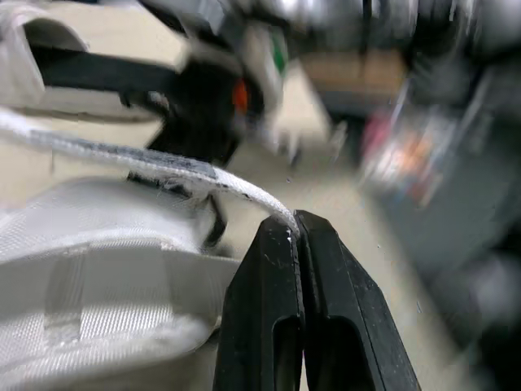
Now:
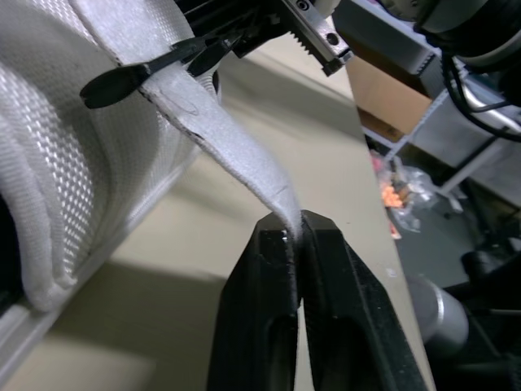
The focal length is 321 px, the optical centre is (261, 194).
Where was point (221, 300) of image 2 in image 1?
on the gripper
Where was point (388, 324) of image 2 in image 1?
on the gripper
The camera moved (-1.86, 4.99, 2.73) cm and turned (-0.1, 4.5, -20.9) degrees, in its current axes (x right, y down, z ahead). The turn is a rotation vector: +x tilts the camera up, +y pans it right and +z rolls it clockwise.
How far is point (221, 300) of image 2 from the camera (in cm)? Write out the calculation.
Match in image 1: it moves with the camera, so can't triangulate
Estimated depth ≈ 6.6 cm
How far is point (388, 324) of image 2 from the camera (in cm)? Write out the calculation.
Match in image 1: it moves with the camera, so can't triangulate
Estimated depth ≈ 6.0 cm
